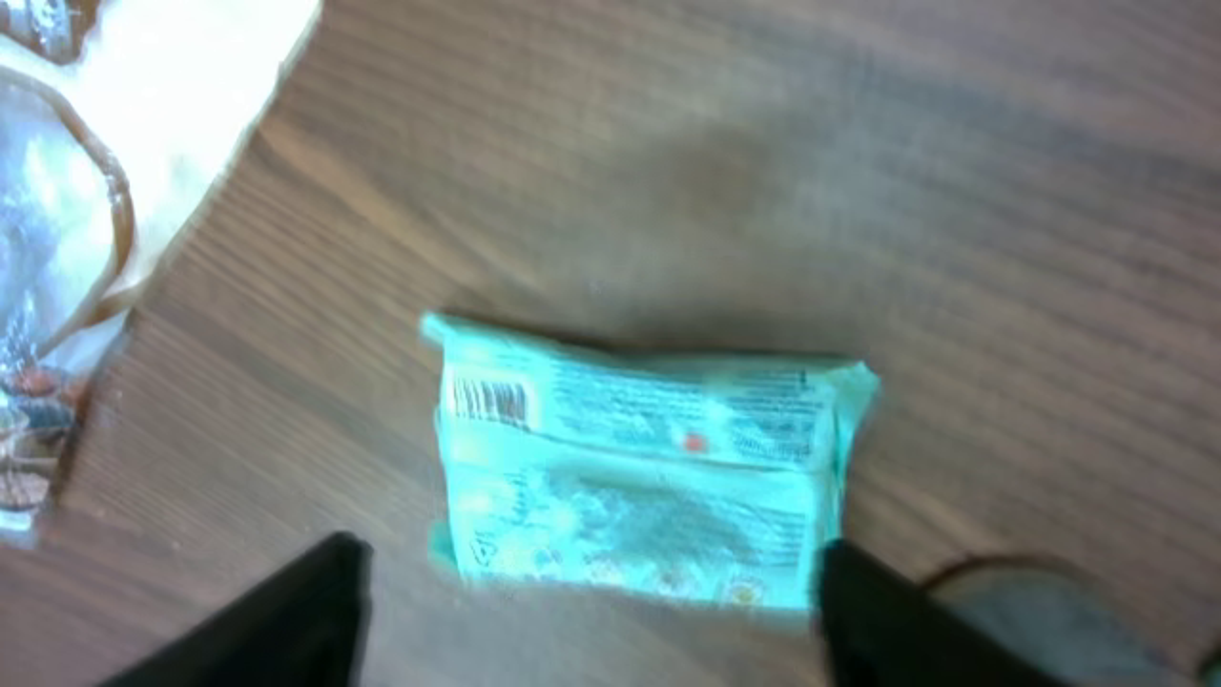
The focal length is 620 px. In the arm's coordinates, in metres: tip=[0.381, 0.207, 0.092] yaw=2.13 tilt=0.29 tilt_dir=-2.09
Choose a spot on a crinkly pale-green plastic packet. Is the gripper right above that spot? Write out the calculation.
Crinkly pale-green plastic packet: pixel (645, 468)
Going straight down, the gripper lands at: (645, 421)
Gap right in the picture ≈ 0.000 m
Gap up in the picture ≈ -0.014 m
Picture right, in the arm's axes = (cos(yaw), sin(yaw)) = (cos(2.13), sin(2.13)) = (-0.531, 0.848)
Picture up, in the arm's axes = (-sin(yaw), cos(yaw)) = (-0.848, -0.531)
Move = gap right × picture right + gap up × picture up = 0.000 × (-0.531, 0.848) + (-0.014) × (-0.848, -0.531) = (0.012, 0.007) m
Goal = tip + move = (0.381, 0.207) + (0.012, 0.007) = (0.393, 0.214) m
Distance to move = √(0.012² + 0.007²) = 0.014 m
Lined up (within 0.02 m)? 0.014 < 0.02, so yes
